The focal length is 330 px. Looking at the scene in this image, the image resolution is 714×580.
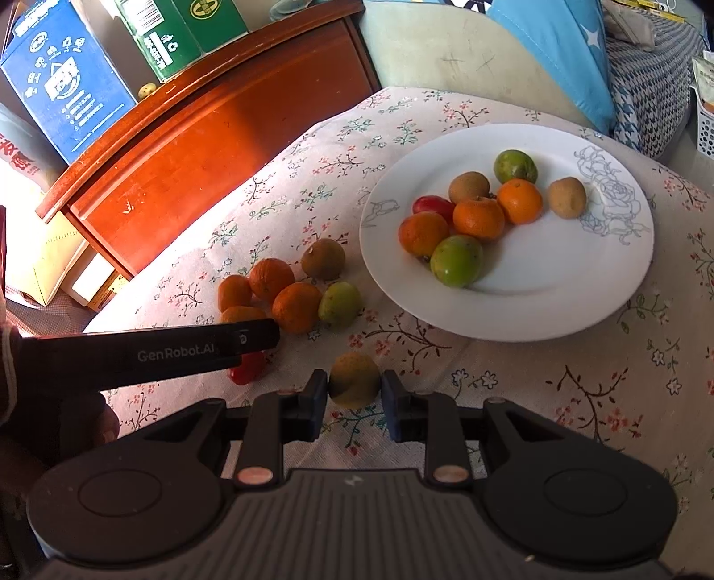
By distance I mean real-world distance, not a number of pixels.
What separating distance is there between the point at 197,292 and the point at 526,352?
0.273 metres

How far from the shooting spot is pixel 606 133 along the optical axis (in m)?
0.223

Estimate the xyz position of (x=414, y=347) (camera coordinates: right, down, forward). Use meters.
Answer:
(0.034, 0.026, 0.177)

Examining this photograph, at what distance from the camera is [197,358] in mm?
114

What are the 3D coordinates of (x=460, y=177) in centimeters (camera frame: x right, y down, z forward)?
(7.3, -8.1, 20.3)

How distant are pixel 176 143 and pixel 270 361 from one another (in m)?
0.298

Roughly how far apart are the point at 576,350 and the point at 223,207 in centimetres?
38.1

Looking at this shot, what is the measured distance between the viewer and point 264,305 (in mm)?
237

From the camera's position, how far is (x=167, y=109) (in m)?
0.284

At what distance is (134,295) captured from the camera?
342 millimetres

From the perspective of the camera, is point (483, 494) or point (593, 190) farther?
point (593, 190)

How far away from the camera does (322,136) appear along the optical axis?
0.376 metres

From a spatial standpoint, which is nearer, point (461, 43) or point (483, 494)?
point (483, 494)

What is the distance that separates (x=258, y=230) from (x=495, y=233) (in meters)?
0.224

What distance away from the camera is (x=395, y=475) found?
57 millimetres

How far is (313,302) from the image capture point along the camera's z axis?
20.1cm

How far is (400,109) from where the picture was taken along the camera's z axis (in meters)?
0.349

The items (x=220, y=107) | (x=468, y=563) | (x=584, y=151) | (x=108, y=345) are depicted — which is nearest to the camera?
(x=468, y=563)

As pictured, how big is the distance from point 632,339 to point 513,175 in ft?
0.413

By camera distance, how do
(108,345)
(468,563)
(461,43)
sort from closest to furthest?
(468,563) → (108,345) → (461,43)

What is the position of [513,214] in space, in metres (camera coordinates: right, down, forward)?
(0.098, -0.052, 0.180)

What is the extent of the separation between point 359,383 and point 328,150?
0.982 feet

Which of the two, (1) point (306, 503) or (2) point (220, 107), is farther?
(2) point (220, 107)
